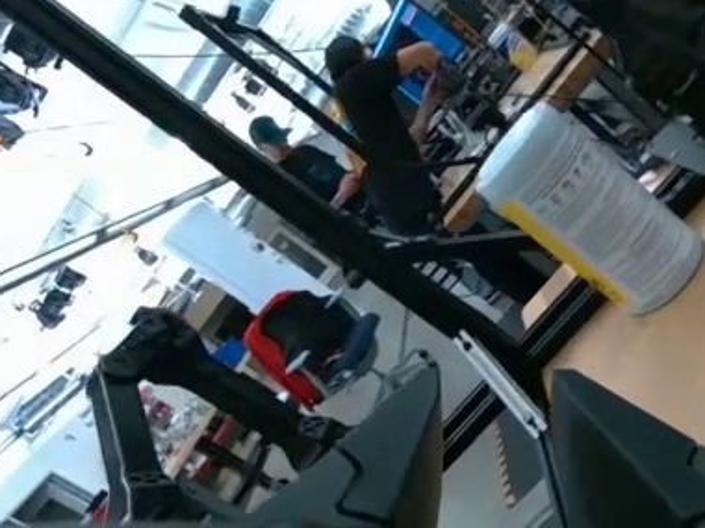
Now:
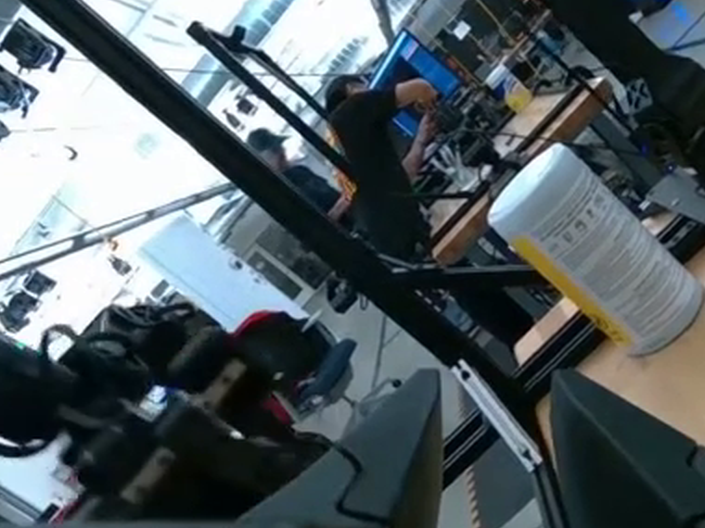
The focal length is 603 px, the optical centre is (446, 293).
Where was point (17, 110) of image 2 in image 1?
[28, 110]
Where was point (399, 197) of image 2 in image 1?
[410, 167]
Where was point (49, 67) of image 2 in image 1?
[54, 65]
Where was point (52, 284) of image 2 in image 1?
[83, 279]
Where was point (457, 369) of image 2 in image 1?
[458, 340]
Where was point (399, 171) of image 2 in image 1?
[408, 141]
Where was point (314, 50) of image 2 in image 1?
[318, 24]
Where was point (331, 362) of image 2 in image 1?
[356, 337]
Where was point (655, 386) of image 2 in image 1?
[655, 347]
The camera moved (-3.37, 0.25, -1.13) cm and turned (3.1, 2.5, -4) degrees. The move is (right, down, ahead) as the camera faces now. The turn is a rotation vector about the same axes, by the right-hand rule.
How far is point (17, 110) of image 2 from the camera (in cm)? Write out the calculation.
In image 1: (28, 110)
Lens distortion: small
With the camera's turn undone = (28, 110) rotated by (-3.1, -2.5, 4) degrees = (8, 110)
Shift in x = 8 - 17 = -9 px, too small to triangulate
Depth by eye ≈ 354.3 cm
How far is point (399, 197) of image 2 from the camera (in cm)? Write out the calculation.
In image 1: (410, 167)
Lens distortion: small
With the camera's turn undone = (410, 167) rotated by (-3.1, -2.5, 4) degrees = (392, 197)
Shift in x = 392 - 399 = -7 px, too small to triangulate
Depth by eye ≈ 227.8 cm
